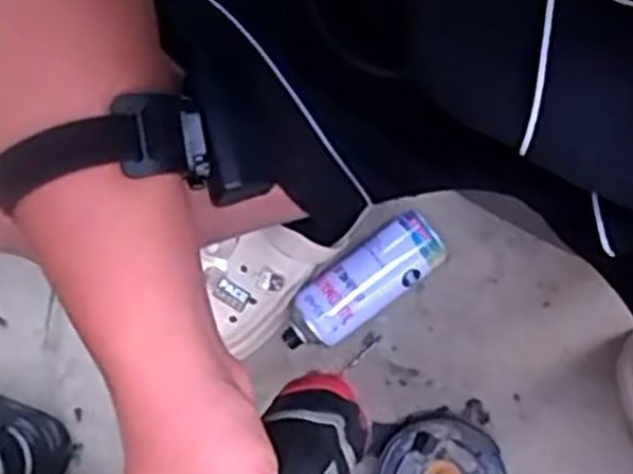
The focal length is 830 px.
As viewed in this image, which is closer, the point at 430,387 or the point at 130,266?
the point at 130,266

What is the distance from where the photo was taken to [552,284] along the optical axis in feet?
2.873

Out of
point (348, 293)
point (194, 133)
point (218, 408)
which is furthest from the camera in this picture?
point (348, 293)

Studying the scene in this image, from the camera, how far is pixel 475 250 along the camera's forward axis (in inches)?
35.18

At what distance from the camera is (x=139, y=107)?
365 millimetres

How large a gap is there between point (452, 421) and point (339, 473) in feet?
1.547

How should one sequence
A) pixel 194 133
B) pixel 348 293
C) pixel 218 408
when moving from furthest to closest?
pixel 348 293
pixel 194 133
pixel 218 408

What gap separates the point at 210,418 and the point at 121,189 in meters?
0.103

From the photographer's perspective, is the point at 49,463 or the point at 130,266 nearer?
the point at 130,266

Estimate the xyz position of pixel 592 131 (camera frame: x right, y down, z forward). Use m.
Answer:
(0.125, -0.048, 0.366)

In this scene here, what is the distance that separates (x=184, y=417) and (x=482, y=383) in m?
0.575

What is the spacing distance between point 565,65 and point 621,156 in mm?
56

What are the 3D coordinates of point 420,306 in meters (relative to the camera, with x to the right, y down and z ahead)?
(0.113, 0.075, 0.891)

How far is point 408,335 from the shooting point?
885 mm

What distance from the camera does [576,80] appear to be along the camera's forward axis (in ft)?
1.140

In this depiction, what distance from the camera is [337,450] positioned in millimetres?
404

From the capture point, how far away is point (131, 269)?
355mm

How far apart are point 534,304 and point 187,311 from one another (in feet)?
1.934

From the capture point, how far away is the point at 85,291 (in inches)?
14.09

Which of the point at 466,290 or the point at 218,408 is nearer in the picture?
the point at 218,408

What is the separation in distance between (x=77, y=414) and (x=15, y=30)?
0.635 m

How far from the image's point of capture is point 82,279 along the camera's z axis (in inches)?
14.03

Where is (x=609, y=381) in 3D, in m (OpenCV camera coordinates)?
(0.311, 0.154, 0.859)
